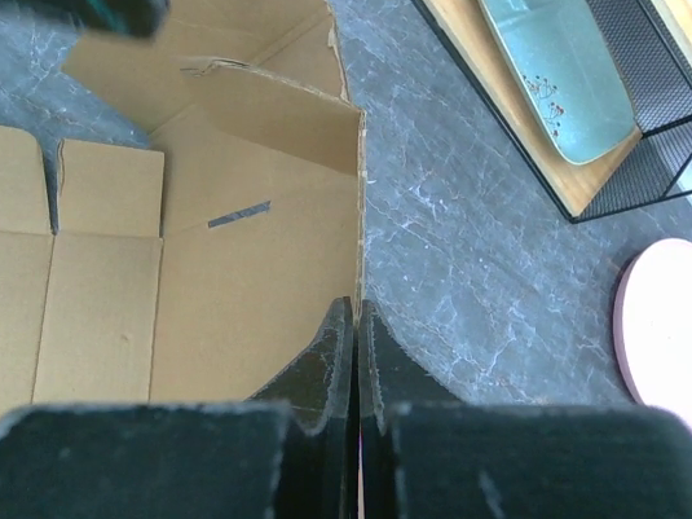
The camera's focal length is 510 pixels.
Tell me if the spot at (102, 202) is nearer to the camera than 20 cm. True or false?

false

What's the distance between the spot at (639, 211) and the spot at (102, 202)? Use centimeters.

51.4

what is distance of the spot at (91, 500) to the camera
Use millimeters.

31

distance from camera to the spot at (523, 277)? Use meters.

0.445

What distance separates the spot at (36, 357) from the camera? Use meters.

0.282

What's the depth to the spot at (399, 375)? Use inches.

3.5

